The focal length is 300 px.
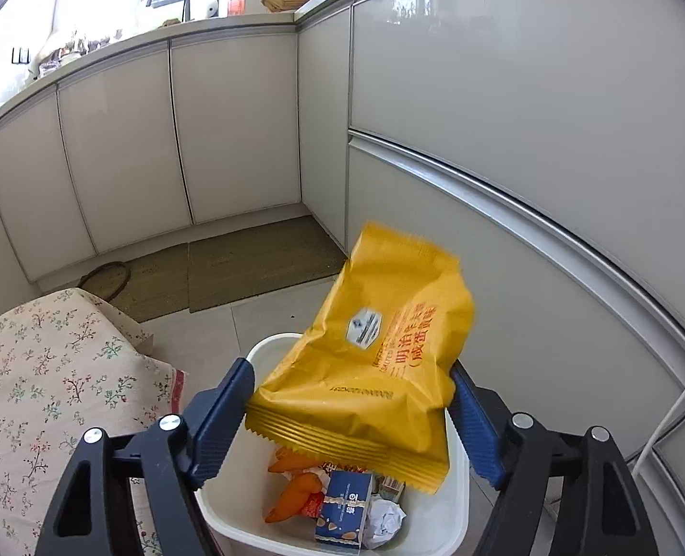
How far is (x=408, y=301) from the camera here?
13.6cm

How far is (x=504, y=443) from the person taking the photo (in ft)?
0.21

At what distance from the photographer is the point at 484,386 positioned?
0.39 metres

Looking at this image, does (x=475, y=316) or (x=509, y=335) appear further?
(x=475, y=316)

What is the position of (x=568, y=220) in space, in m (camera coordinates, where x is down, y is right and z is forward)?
(-0.058, 0.218, 0.223)

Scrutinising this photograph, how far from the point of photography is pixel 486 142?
0.29 metres

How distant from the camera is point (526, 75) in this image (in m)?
0.20

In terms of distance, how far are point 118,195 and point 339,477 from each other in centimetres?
99.6

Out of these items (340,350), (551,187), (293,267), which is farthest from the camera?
(293,267)

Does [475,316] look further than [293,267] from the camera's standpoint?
No

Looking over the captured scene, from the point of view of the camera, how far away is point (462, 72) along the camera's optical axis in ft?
0.91

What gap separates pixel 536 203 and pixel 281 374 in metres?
0.29

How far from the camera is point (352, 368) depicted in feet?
0.36

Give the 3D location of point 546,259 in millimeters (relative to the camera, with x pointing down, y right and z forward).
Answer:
(-21, 214, 256)

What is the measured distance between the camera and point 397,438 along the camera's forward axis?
0.266ft

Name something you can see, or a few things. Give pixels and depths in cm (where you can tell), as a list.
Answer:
- small blue carton [345,512]: 27.5 cm
- white square plastic bin [429,540]

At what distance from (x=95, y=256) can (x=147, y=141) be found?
0.46 meters

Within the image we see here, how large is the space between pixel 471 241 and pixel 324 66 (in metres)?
0.58
